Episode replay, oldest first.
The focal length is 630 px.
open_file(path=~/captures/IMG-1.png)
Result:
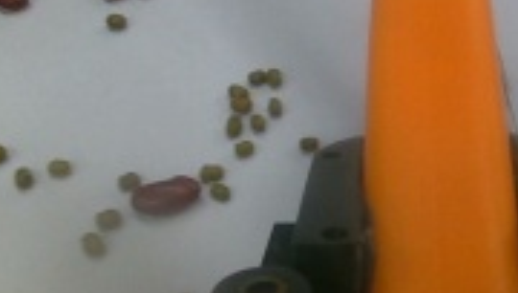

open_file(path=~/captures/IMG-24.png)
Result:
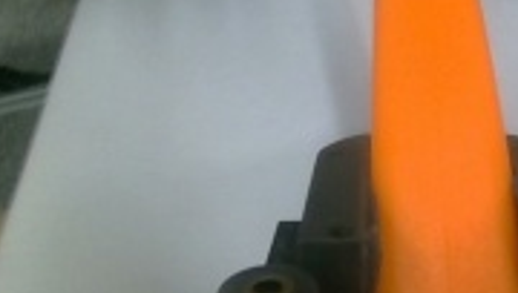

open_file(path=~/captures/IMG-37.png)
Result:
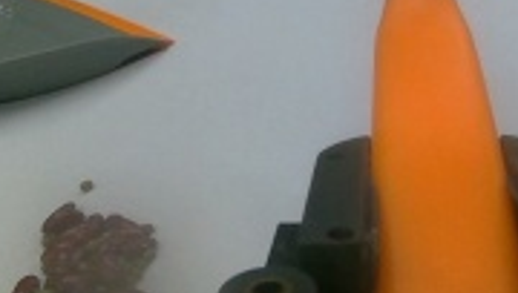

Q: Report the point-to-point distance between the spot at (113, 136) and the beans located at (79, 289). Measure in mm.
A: 105
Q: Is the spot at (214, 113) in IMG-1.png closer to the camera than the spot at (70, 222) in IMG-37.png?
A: Yes
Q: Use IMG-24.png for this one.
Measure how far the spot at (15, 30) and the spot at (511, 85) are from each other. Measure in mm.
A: 1569
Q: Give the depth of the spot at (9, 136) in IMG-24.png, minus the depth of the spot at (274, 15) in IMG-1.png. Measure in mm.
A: 1131
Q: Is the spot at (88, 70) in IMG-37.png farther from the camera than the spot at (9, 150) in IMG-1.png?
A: Yes
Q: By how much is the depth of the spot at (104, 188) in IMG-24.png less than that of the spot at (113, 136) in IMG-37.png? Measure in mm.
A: 120
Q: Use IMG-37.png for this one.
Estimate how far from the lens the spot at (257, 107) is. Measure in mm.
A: 328
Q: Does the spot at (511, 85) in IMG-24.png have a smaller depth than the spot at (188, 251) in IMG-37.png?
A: Yes
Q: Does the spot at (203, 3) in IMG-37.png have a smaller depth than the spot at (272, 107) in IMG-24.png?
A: No
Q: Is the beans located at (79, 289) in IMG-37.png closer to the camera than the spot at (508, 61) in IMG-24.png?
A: No
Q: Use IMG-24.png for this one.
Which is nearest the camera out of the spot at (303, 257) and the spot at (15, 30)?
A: spot at (303, 257)
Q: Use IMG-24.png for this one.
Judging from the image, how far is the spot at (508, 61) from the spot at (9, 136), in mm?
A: 1253
